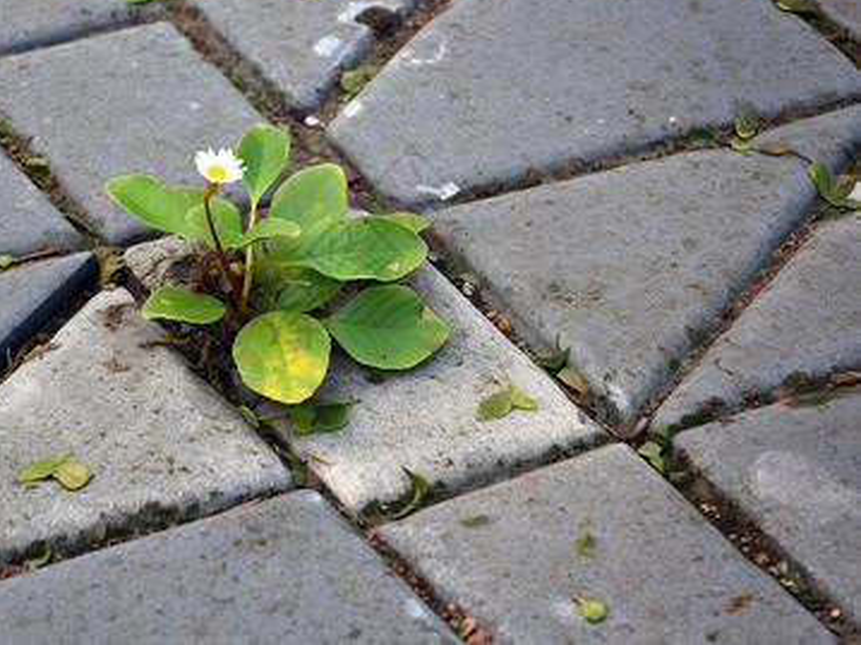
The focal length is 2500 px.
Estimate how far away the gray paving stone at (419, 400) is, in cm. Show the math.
Edges: (412, 274), (588, 446)
True size ≈ 9.9 cm
Apparent size = √((588 - 412)² + (446 - 274)²) = 246 px
Depth = focal length × true size / apparent size = 2500 × 9.9 / 246 = 100.6 cm
